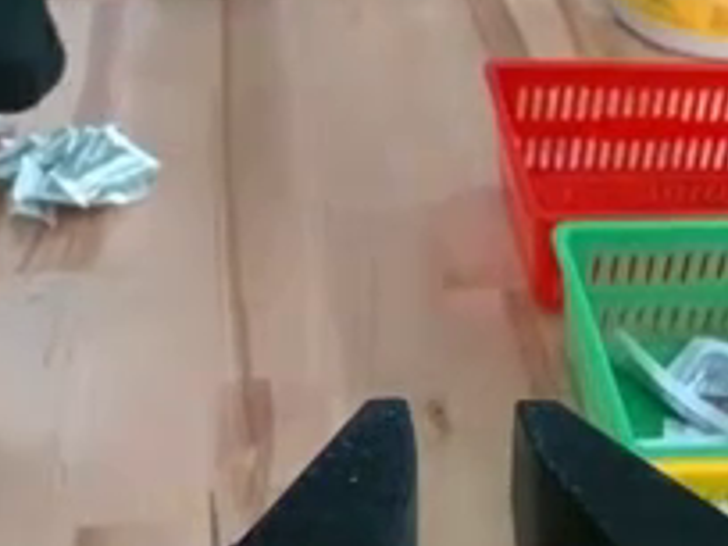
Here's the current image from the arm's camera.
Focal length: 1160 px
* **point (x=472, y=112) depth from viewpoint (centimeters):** 58.9
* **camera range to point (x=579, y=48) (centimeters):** 64.8
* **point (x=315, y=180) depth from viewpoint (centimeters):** 53.7
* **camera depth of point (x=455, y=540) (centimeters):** 38.7
